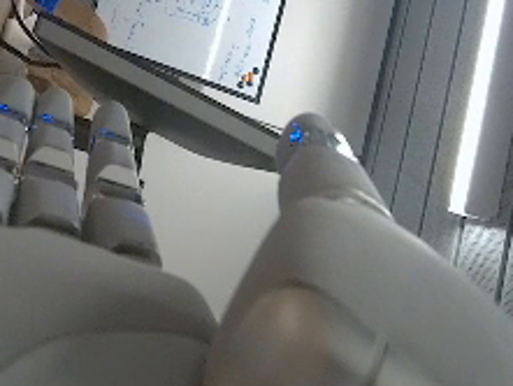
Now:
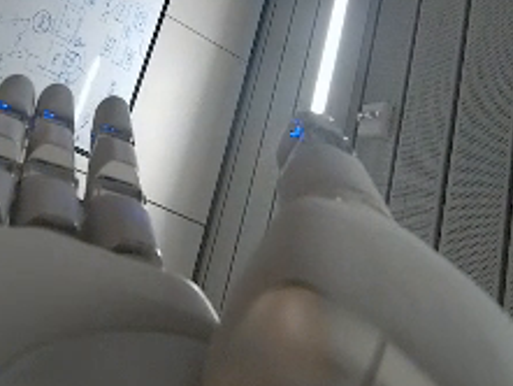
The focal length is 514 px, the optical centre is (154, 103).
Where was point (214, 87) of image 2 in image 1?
[362, 9]
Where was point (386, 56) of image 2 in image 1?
out of view
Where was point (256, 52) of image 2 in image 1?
out of view
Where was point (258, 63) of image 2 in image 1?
out of view
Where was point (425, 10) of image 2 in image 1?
out of view
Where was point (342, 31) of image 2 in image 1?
out of view
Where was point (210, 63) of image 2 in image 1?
out of view
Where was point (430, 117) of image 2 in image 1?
out of view
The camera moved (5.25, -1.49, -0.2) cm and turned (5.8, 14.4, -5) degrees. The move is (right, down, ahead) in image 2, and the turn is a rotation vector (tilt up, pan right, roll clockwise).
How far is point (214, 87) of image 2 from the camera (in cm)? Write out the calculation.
Match in image 1: (362, 9)
Lens distortion: small, but non-square pixels can throw off triangulation
Depth by eye ≈ 254.6 cm
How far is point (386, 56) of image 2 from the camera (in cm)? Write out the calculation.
Match in image 1: out of view, so can't triangulate
Depth by eye ≈ 187.2 cm
